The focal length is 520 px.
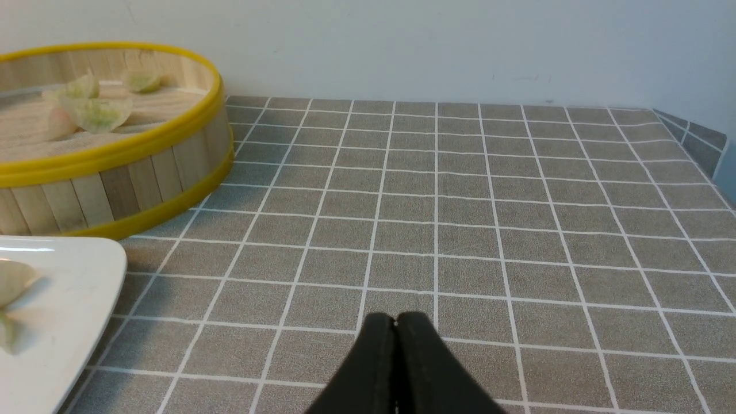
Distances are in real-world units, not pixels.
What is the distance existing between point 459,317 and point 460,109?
33.4 cm

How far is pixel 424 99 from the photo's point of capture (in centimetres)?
61.8

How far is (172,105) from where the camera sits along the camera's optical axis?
1.618 ft

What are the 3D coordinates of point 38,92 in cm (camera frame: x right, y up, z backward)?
(-32.3, 11.8, -49.6)

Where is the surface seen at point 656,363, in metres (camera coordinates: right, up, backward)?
(0.156, -0.083, -0.295)

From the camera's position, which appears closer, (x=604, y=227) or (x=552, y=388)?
(x=552, y=388)

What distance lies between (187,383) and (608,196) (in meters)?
0.35

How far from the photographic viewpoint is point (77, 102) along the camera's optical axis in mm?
457

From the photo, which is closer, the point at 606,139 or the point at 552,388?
the point at 552,388

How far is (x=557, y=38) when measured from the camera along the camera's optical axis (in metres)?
0.56

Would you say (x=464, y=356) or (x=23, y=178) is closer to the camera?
(x=464, y=356)

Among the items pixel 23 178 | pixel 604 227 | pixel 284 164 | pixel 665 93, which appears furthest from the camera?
pixel 665 93

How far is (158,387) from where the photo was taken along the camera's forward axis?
286 mm

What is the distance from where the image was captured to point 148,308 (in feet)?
1.11

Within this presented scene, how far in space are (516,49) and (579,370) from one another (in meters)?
0.39

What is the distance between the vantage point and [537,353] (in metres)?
0.30

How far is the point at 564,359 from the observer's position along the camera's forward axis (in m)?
0.30

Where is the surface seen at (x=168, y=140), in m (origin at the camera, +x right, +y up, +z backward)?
(-0.155, 0.056, -0.384)

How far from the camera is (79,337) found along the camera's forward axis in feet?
0.94

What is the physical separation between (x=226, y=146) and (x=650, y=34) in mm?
450

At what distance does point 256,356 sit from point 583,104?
47.8cm

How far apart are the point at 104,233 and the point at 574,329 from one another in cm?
32.8

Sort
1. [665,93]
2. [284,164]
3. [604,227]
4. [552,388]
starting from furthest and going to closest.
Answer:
[665,93] > [284,164] > [604,227] > [552,388]
